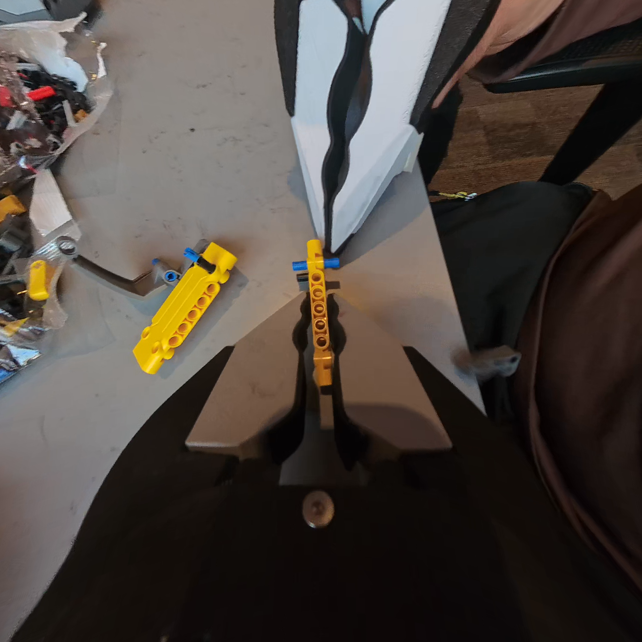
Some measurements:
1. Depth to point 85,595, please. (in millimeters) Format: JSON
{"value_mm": 40}
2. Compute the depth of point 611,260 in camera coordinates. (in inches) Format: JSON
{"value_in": 7.1}
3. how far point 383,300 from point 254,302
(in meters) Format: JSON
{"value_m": 0.074}
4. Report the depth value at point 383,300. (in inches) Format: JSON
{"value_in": 6.1}
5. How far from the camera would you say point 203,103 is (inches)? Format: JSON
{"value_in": 7.4}
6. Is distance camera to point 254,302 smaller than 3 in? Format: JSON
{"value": false}
